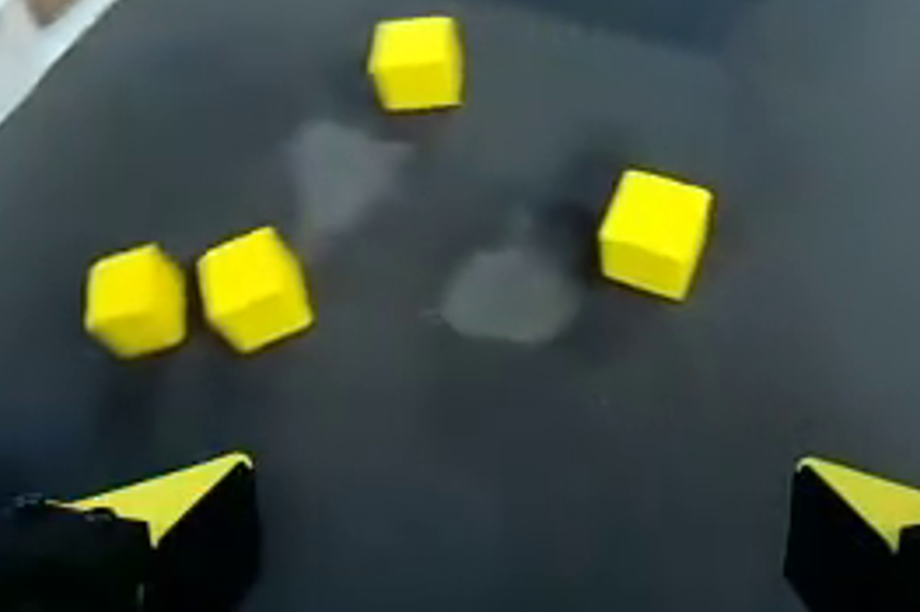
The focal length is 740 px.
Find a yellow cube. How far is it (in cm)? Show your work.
Location: (662, 218)
Edge pixels: (636, 285), (671, 179)
Size in the image = sqrt((671 - 636)^2 + (285 - 179)^2) = 112 px
Actual size: about 4.0 cm
Depth = focal length * actual size / size in the image = 740 * 4.0 / 112 = 26.4 cm
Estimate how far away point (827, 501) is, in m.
0.094
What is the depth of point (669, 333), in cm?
25.8
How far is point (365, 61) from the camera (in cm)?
36.0
